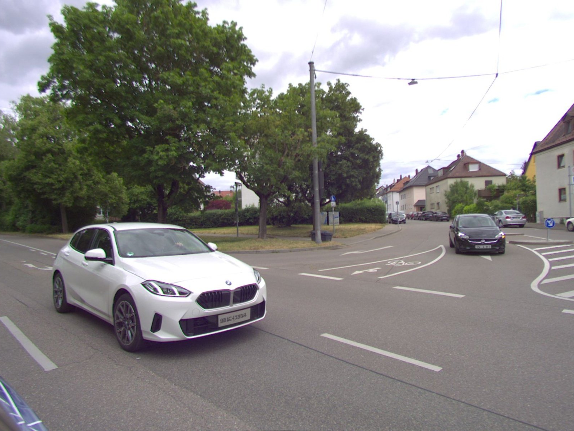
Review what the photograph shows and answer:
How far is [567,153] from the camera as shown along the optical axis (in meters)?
28.9

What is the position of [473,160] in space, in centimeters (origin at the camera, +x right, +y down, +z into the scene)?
(3075, -878, 5882)

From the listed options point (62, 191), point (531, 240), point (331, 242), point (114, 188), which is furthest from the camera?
point (114, 188)

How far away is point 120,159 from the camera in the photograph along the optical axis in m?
21.4

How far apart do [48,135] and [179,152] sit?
2153cm

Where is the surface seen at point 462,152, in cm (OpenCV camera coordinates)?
(2969, -1030, 6026)

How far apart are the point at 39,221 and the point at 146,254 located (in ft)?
139

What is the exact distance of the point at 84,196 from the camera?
33.9 meters

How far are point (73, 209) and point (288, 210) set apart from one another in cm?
2281

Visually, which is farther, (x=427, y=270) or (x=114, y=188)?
(x=114, y=188)

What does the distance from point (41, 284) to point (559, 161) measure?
121 feet

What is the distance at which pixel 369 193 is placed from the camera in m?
28.4

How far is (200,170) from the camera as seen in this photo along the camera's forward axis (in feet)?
68.1

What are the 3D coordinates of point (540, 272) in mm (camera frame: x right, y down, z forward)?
(6582, 1443, 9263)

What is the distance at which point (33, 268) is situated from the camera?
479 inches

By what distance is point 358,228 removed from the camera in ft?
110

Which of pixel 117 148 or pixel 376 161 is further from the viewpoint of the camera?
pixel 376 161

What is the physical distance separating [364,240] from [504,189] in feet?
136

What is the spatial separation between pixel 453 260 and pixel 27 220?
153 feet

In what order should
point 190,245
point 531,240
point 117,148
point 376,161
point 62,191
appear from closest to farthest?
point 190,245 → point 531,240 → point 117,148 → point 376,161 → point 62,191

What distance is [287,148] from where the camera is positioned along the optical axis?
2106 cm

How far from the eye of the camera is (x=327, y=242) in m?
19.6

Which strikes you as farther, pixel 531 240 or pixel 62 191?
pixel 62 191
